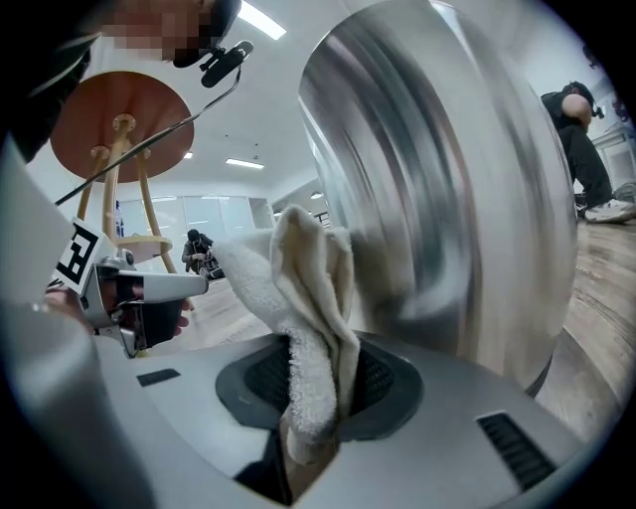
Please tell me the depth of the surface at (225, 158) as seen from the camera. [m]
3.69
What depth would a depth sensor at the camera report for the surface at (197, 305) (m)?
0.58
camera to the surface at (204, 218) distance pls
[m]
3.53
